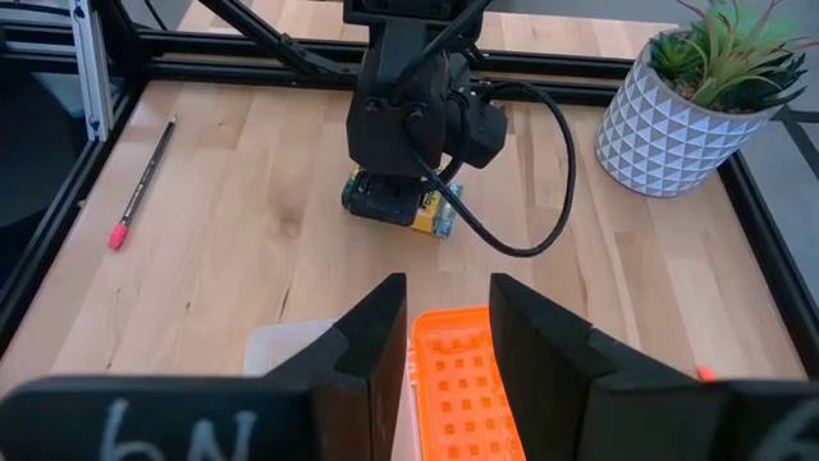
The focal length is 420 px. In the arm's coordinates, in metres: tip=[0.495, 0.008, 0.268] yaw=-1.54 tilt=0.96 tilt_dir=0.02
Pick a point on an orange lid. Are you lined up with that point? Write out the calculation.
Orange lid: pixel (456, 383)
Where the gripper would land if it went straight down: (412, 441)
Gap right in the image ≈ 0.037 m
Gap up in the image ≈ 0.044 m
Image right, in the arm's axes = (cos(yaw), sin(yaw)) = (cos(-1.54), sin(-1.54)) = (0.031, -1.000)
Image up, in the arm's axes = (-sin(yaw), cos(yaw)) = (1.000, 0.031)
Move = gap right · image right + gap up · image up = 0.037 · (0.031, -1.000) + 0.044 · (1.000, 0.031) = (0.045, -0.036) m
New position = tip + move = (0.495, 0.008) + (0.045, -0.036) = (0.540, -0.028) m
Length of the move = √(0.045² + (-0.036)²) = 0.058 m
Lined up (within 0.02 m)? 0.058 ≥ 0.02, so no
